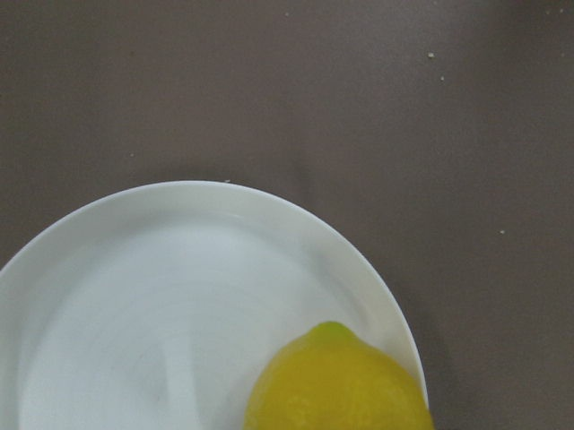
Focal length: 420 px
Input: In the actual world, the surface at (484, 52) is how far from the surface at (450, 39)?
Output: About 1.8 centimeters.
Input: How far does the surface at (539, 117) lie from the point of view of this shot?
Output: About 20.4 centimeters.
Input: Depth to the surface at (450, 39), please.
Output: About 21.0 centimeters.
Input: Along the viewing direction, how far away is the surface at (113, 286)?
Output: About 18.1 centimeters.
